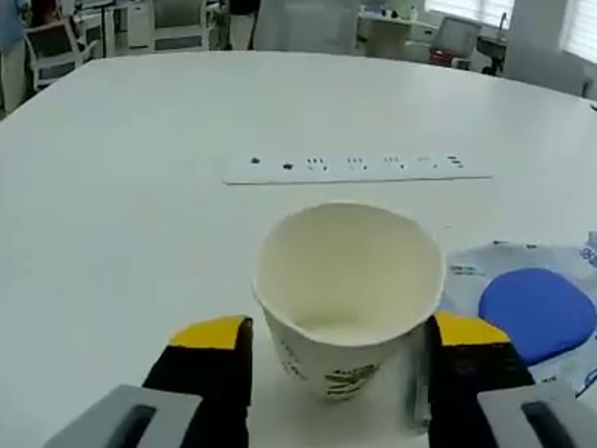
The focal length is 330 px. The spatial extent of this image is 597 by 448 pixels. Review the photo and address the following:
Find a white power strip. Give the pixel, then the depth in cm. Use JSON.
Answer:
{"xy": [354, 165], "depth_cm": 32.2}

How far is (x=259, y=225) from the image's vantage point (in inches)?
9.71

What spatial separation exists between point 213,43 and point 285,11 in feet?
4.731

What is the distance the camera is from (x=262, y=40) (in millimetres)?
1246

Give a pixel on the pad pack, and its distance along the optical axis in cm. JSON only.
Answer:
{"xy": [553, 310], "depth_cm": 16.6}

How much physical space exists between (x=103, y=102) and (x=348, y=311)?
50.6cm

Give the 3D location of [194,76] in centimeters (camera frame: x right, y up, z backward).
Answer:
(-20.5, 27.0, -54.8)

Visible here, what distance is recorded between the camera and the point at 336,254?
0.443 feet

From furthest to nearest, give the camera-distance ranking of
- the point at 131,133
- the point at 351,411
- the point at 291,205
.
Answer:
1. the point at 131,133
2. the point at 291,205
3. the point at 351,411

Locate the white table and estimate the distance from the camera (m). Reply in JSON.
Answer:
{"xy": [66, 240], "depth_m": 0.211}

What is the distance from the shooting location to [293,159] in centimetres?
32.5

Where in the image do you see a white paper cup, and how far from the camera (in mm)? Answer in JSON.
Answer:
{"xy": [345, 296], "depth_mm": 141}

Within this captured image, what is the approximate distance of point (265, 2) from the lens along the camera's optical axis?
3.841 ft

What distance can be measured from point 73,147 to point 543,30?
10.062ft

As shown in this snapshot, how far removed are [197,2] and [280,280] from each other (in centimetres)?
271.1

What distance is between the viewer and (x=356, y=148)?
351 millimetres

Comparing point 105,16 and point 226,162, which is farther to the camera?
point 105,16

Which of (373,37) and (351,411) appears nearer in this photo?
(351,411)

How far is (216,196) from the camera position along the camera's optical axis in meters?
0.270

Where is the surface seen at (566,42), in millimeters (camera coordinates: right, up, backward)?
(2074, 1345, -1567)

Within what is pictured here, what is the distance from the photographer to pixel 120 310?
176 mm
